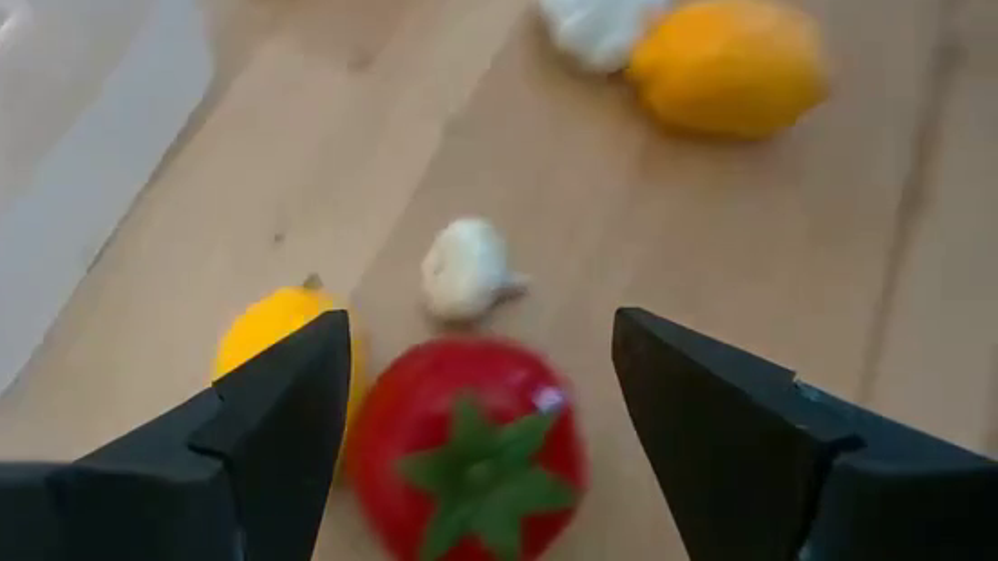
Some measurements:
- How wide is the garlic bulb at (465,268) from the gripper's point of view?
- The garlic bulb at (465,268) has a width of 0.035 m.
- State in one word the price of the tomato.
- Unknown
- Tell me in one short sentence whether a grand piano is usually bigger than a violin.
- Yes, a grand piano is much bigger than a violin.
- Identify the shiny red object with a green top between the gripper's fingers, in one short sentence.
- It is a tomato, possibly a toy one.
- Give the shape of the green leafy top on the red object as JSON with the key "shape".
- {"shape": "star"}
